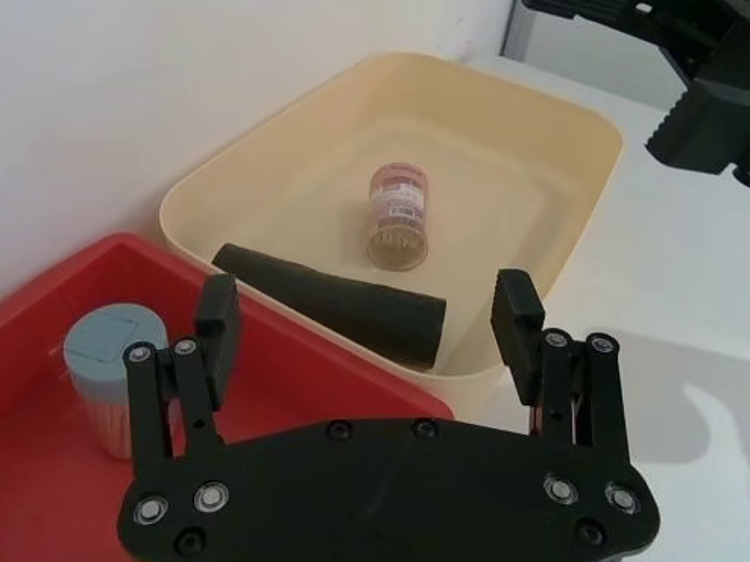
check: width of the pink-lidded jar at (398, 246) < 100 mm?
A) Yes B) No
A)
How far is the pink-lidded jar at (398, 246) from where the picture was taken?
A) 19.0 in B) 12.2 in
A)
